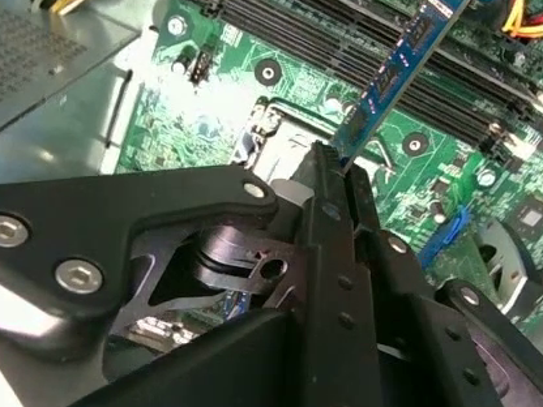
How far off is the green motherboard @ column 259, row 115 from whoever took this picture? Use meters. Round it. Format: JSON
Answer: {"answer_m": 0.24}
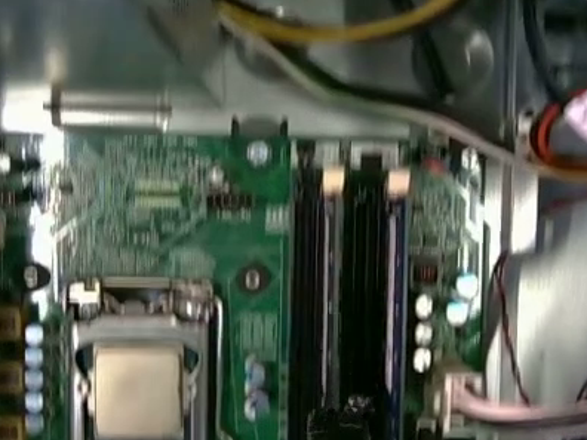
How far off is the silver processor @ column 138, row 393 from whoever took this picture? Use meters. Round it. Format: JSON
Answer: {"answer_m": 0.20}
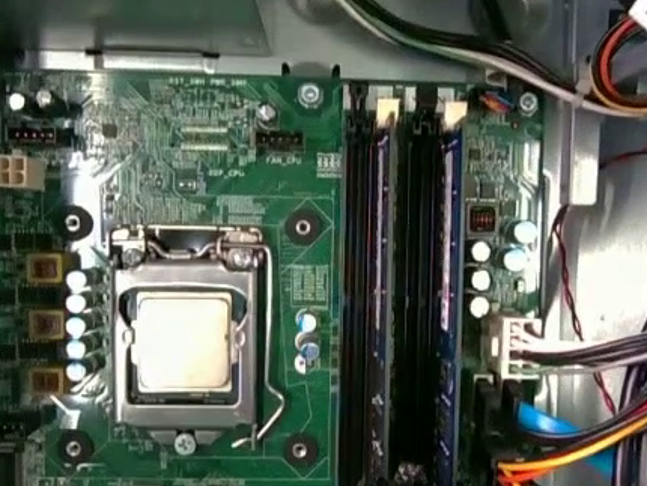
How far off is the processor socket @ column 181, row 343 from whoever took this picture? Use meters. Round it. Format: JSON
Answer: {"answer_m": 0.19}
